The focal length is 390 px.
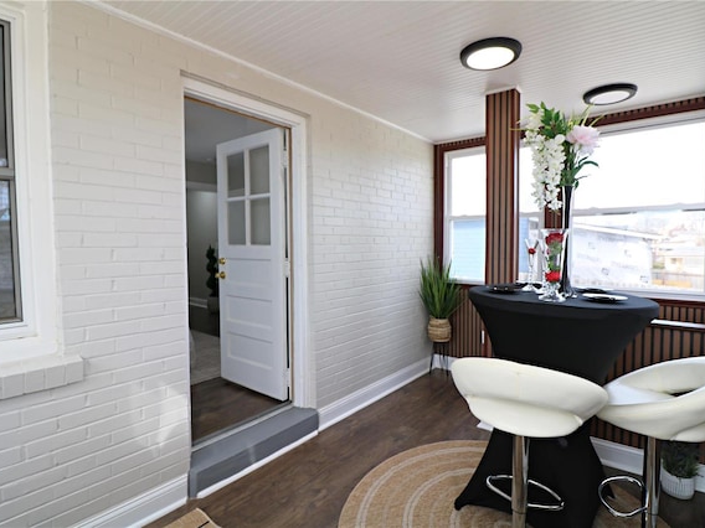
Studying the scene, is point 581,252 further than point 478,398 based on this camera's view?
Yes

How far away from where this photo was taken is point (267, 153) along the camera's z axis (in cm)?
318

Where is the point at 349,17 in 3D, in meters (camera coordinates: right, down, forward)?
(-0.01, -1.24, 1.97)

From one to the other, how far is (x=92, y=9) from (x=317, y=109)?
149 cm

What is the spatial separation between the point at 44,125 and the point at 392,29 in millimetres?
1738

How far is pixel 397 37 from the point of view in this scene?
217 centimetres

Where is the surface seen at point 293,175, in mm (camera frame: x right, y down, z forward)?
(-448, -676, 2990)

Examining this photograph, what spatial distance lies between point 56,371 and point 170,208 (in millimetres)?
933

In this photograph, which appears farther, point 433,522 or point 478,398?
point 433,522

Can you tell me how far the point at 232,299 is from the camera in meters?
3.58

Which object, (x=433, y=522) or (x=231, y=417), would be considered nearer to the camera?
(x=433, y=522)

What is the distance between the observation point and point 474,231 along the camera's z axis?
427 centimetres

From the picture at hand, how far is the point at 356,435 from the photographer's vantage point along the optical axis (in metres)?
2.95

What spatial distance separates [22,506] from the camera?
5.59 ft

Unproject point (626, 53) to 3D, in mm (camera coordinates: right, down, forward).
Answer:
(1657, -1273, 2335)

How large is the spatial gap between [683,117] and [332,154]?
2825mm

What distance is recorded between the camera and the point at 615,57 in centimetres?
239

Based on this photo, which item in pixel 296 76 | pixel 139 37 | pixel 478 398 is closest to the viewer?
pixel 478 398

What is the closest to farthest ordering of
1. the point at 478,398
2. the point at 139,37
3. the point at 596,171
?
the point at 478,398 → the point at 139,37 → the point at 596,171

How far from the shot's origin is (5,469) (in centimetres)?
166

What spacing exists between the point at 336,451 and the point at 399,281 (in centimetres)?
175

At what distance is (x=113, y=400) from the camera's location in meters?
1.95

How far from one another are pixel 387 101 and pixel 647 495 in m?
2.90
